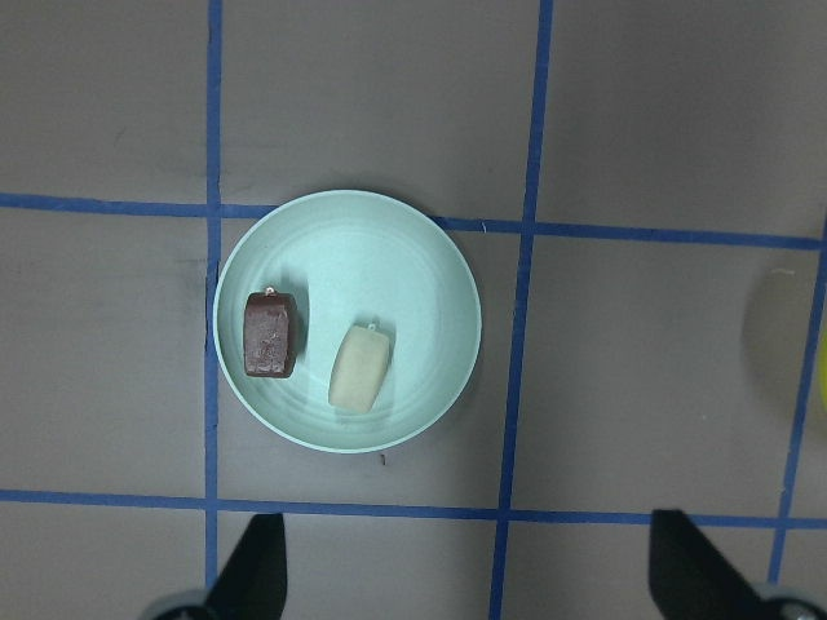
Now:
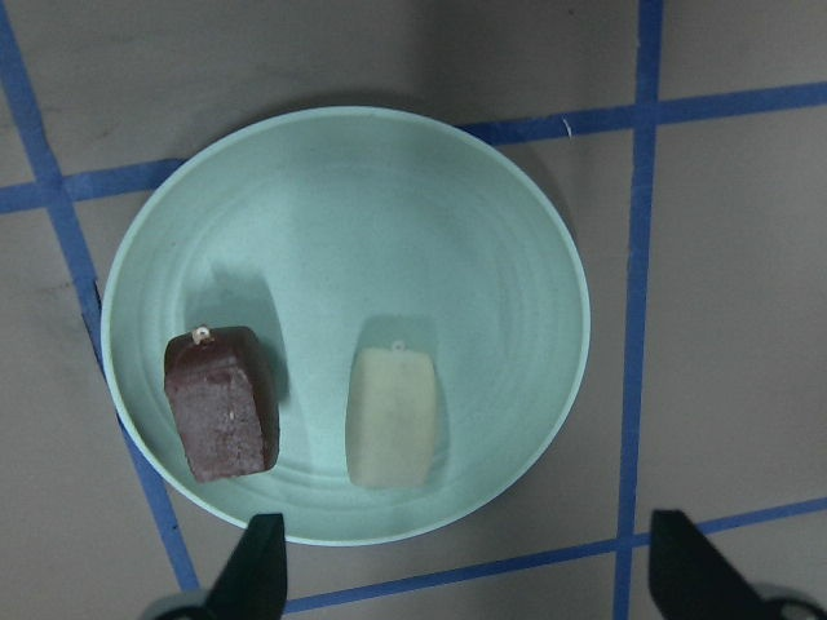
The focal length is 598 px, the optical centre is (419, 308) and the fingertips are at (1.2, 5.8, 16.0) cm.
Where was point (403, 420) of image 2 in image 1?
[364, 361]
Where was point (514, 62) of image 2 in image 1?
[458, 185]
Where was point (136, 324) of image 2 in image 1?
[234, 285]
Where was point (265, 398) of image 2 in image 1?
[292, 339]
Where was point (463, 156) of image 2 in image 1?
[423, 227]
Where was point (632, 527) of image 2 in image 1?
[509, 503]
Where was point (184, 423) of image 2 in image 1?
[248, 334]
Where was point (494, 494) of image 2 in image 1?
[411, 434]
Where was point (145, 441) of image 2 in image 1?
[222, 351]
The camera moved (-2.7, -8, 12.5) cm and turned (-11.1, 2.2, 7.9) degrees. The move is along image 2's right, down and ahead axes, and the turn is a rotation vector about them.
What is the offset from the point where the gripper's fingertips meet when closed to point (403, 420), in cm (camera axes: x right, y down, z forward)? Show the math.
Match in image 1: (364, 361)
Lens distortion: small
With the camera's turn undone = (364, 361) rotated by (11.1, -2.2, -7.9) degrees = (341, 254)
Parallax in y = 254 - 420 = -166 px
Pixels from centre = 254 - 308 = -54 px
Depth = (focal length * move down - pixels from centre * move ahead) / parallax = (598 * (-8) - (-54) * 12.5) / (-166) = (-4784 - (-675)) / (-166) = -4109 / (-166) = 24.8 cm
Right of the camera = (x - centre x) * depth / focal length = (403 - 419) * 24.8 / 598 = -0.7 cm
Down from the camera = (y - centre y) * depth / focal length = (420 - 308) * 24.8 / 598 = 4.6 cm
From the fingertips = (right, down, depth) - fingertips = (-0.7, 4.6, 24.8) - (1.2, 5.8, 16.0) = (-1.9, -1.2, 8.8) cm
Is that point where the fingertips would close? no
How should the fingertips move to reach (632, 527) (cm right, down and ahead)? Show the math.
Match in image 1: (509, 503)
Lens distortion: small
With the camera's turn undone = (509, 503) rotated by (11.1, -2.2, -7.9) degrees = (499, 369)
Parallax in y = 369 - 527 = -158 px
Pixels from centre = 369 - 308 = 61 px
Depth = (focal length * move down - pixels from centre * move ahead) / parallax = (598 * (-8) - 61 * 12.5) / (-158) = (-4784 - 762.5) / (-158) = -5546.5 / (-158) = 35.1 cm
Right of the camera = (x - centre x) * depth / focal length = (632 - 419) * 35.1 / 598 = 12.5 cm
Down from the camera = (y - centre y) * depth / focal length = (527 - 308) * 35.1 / 598 = 12.9 cm
From the fingertips = (right, down, depth) - fingertips = (12.5, 12.9, 35.1) - (1.2, 5.8, 16.0) = (11.3, 7.1, 19.1) cm
Is that point where the fingertips would close? no
